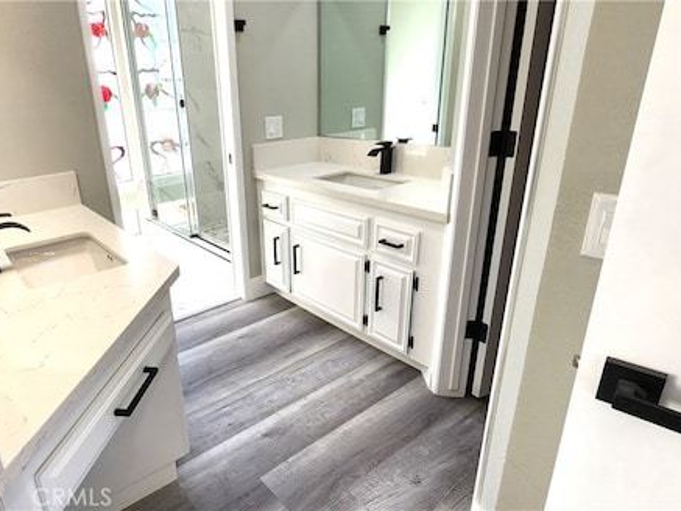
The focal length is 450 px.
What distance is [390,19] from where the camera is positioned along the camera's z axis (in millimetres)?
2649

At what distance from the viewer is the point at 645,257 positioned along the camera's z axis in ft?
2.12

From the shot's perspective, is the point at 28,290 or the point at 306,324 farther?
the point at 306,324

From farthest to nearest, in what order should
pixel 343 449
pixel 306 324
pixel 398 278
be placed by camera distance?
1. pixel 306 324
2. pixel 398 278
3. pixel 343 449

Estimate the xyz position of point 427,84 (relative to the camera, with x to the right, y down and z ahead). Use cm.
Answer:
(48, -96, 256)

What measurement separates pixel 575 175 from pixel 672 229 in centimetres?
35

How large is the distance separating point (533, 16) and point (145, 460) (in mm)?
1933

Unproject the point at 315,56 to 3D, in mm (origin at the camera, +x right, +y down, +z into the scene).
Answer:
(-163, -1236, 2783)

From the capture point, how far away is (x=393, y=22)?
8.66 feet

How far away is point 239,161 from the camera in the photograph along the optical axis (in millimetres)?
2593

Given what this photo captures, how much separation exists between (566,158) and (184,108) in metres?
3.57

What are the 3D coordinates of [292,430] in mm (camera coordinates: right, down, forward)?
(-206, 731, 1856)

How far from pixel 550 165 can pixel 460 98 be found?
2.59 feet

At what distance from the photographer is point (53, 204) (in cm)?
186

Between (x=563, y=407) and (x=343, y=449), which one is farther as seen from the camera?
(x=343, y=449)

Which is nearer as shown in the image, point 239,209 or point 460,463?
point 460,463

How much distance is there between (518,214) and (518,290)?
0.71m

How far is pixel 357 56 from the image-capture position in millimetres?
2782

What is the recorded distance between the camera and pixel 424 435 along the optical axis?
1.88 meters

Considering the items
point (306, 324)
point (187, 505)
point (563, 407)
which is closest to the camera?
point (563, 407)

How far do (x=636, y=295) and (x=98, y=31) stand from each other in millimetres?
4895

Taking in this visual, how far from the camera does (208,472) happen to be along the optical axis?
163cm

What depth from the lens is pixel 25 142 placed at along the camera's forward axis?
1741 millimetres
